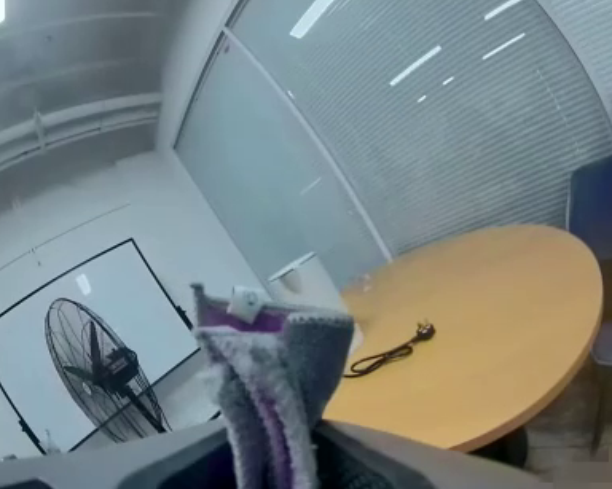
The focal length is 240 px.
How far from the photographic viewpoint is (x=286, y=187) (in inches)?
57.76

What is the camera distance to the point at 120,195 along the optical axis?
5.806 ft

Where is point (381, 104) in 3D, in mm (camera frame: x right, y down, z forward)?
(326, -610, 991)

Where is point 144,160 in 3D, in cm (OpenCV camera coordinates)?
(-150.8, -87.1, 202.3)

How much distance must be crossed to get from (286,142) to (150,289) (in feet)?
4.088

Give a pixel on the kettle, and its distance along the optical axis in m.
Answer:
(294, 274), 0.524 m

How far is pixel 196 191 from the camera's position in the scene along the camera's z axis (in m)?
2.009

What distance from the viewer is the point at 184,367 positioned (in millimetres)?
1456

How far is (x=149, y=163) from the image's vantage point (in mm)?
2031

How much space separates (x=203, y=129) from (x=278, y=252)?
1090mm

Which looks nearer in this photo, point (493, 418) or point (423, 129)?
point (493, 418)

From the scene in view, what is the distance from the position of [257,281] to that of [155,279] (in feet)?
2.739

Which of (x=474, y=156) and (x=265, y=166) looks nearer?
(x=474, y=156)

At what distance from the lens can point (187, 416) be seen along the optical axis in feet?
4.302

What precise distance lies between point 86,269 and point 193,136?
1266 millimetres

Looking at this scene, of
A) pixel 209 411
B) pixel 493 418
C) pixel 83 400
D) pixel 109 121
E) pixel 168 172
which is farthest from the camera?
pixel 168 172

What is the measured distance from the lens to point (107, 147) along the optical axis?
1873mm

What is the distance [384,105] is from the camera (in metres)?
0.986
